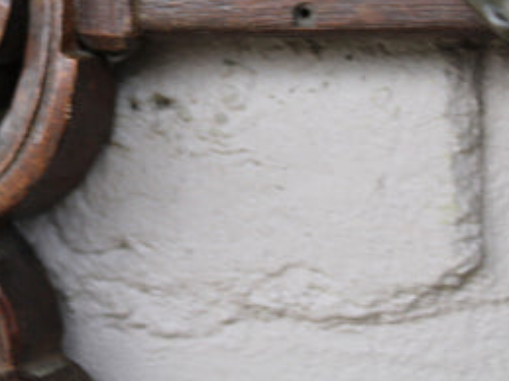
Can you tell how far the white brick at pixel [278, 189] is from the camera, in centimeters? 43.0 cm
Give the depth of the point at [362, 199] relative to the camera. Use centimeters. 42.5 cm
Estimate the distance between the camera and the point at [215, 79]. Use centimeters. 43.6 cm
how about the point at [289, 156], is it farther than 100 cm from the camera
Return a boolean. False
